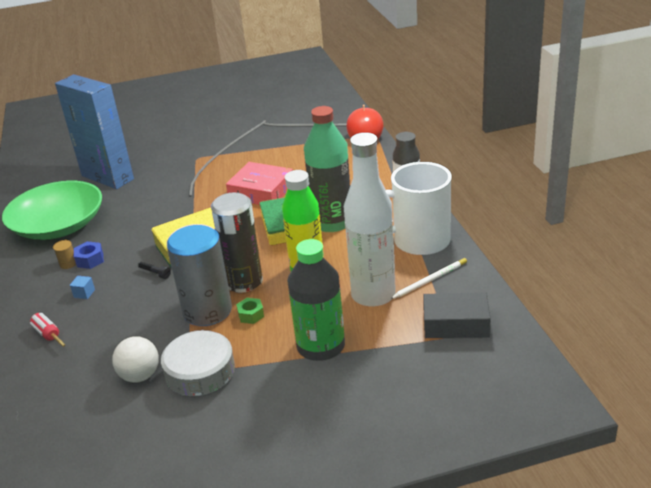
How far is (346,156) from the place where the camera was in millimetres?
1175

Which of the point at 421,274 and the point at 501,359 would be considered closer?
the point at 501,359

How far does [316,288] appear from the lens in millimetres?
938

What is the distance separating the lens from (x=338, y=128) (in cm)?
151.0

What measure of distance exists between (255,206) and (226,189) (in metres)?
0.081

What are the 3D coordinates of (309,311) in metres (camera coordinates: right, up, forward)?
(-0.019, -0.078, 0.953)

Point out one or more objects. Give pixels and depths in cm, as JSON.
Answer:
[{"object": "screwdriver", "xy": [45, 328], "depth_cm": 106.1}]

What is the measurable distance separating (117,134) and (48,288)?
0.312 m

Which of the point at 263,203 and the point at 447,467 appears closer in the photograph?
the point at 447,467

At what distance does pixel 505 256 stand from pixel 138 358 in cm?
181.4

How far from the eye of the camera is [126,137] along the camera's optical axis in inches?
61.01

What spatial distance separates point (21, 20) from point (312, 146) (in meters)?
4.398

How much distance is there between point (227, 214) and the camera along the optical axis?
3.427 ft

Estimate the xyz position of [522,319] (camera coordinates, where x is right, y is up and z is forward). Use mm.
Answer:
(249, -95, 1030)

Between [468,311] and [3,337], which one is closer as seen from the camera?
[468,311]

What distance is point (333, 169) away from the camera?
1167 mm

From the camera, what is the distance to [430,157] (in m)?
3.158

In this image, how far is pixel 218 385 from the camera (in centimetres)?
96.2
